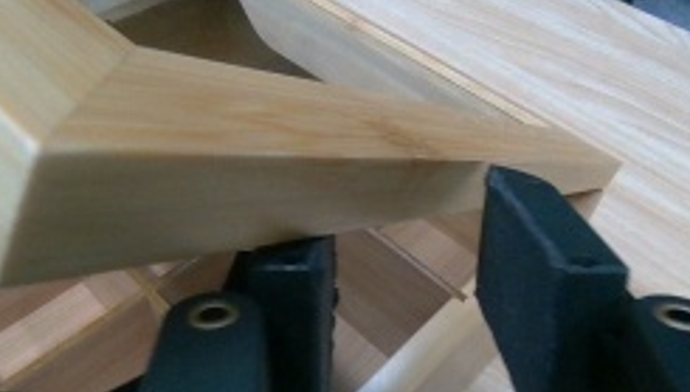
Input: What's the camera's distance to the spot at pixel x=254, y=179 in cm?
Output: It's roughly 7.1 cm from the lens.
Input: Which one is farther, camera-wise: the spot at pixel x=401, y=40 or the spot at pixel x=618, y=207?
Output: The spot at pixel x=618, y=207.
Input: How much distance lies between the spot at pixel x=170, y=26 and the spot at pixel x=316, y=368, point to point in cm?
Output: 26.2 cm
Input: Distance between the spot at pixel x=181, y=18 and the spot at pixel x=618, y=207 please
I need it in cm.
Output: 25.0 cm or so.
